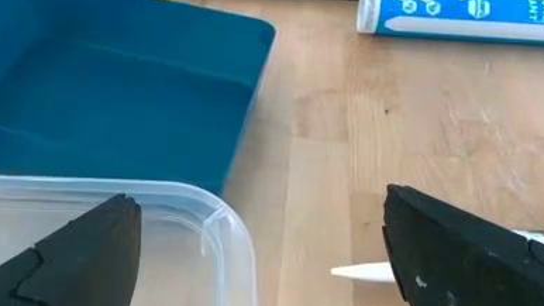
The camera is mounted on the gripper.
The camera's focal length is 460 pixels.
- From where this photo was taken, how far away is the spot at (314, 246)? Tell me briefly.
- Close to 33 cm.
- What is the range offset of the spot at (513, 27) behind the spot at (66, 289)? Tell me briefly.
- The spot at (513, 27) sits 40 cm further back.
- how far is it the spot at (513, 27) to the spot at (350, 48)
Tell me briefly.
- I get 16 cm.
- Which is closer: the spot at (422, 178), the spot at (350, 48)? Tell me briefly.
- Looks like the spot at (422, 178).
